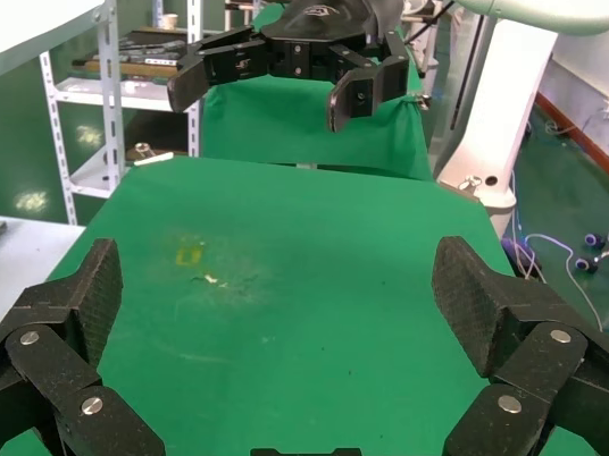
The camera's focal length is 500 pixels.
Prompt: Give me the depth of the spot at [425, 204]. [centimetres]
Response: 79.8

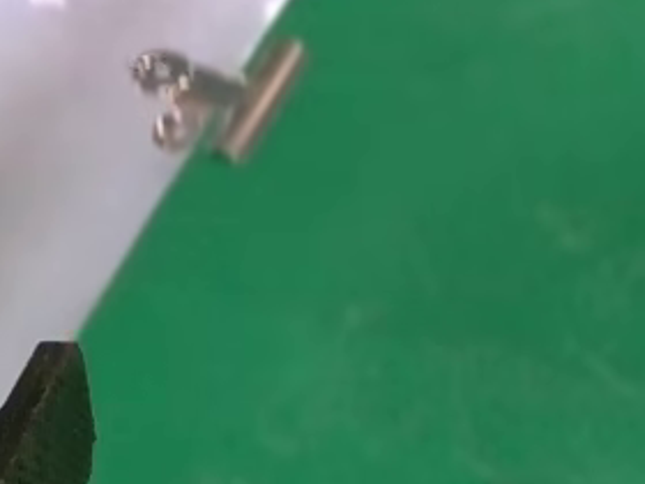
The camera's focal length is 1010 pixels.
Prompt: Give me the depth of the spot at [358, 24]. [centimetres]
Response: 43.3

